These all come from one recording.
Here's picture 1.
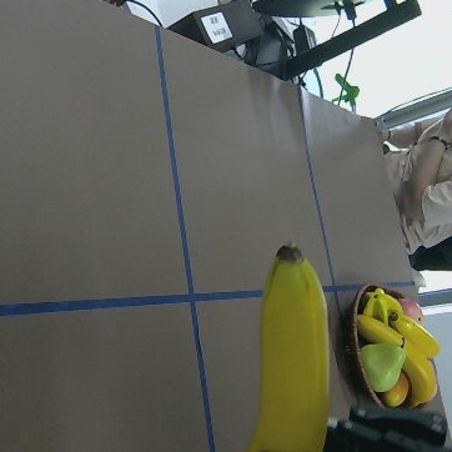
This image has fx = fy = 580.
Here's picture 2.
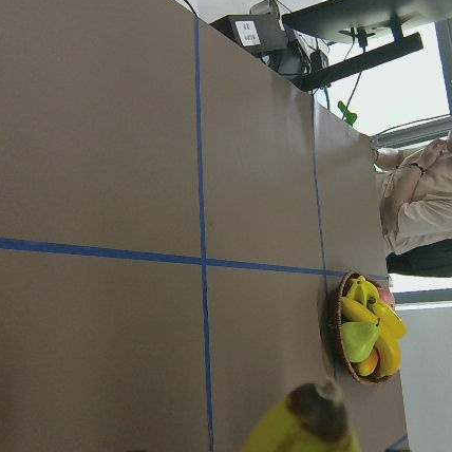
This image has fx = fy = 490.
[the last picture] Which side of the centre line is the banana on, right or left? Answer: right
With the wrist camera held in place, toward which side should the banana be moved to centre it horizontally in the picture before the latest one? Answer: left
